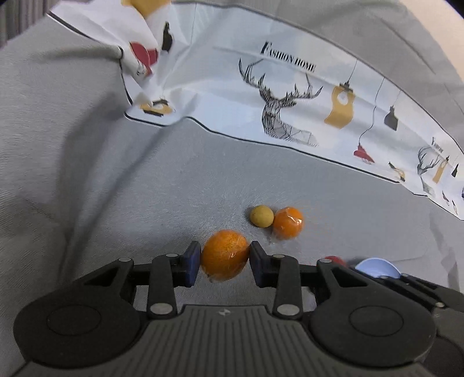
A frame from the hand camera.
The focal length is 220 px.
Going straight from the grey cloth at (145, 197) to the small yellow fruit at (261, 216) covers 13.6 cm.
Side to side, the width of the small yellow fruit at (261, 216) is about 2.9 cm.
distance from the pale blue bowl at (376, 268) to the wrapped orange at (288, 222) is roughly 17.8 cm
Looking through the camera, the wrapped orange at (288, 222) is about 24.1 cm away.
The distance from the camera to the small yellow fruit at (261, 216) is 25.1 cm.
